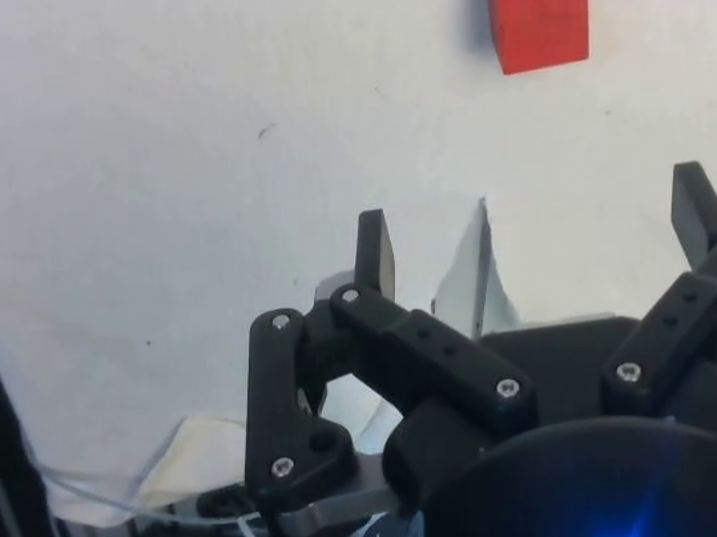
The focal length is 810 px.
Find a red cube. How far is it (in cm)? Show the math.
Pixel: (538, 28)
Edges: (492, 32), (588, 29)
Apparent span = sqrt((588 - 492)^2 + (32 - 29)^2) = 96 px
Physical span ≈ 5.3 cm
Distance from the camera = focal length * physical span / apparent span = 810 * 5.3 / 96 = 44.7 cm
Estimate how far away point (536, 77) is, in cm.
52.0
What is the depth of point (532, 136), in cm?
54.6
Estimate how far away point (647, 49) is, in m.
0.514
